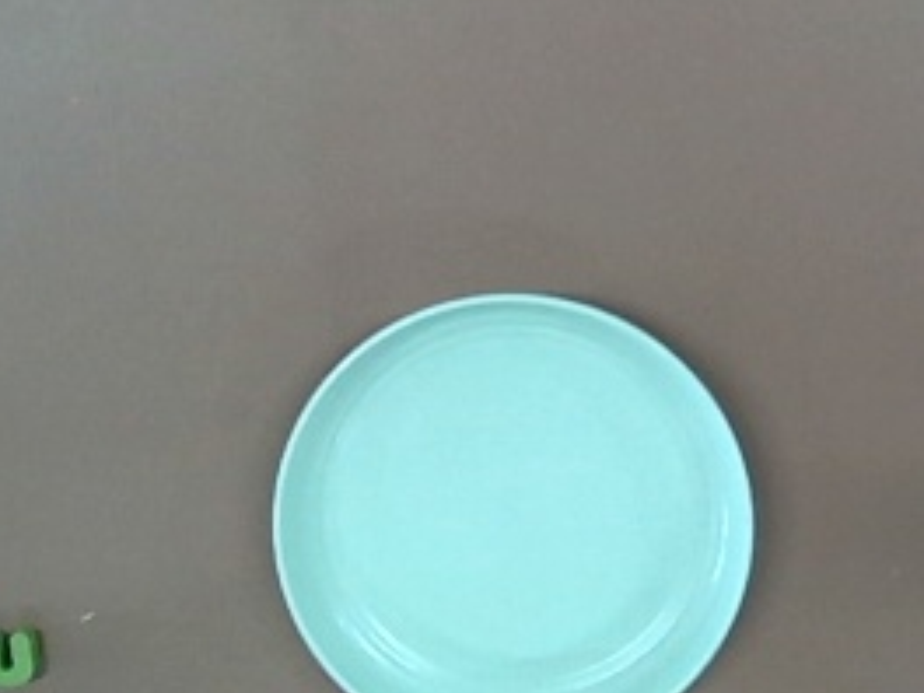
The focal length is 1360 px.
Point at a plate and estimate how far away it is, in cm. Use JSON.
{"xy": [512, 488], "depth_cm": 57.5}
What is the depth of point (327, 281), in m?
0.568
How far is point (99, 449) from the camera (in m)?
0.578
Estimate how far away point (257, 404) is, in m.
0.575
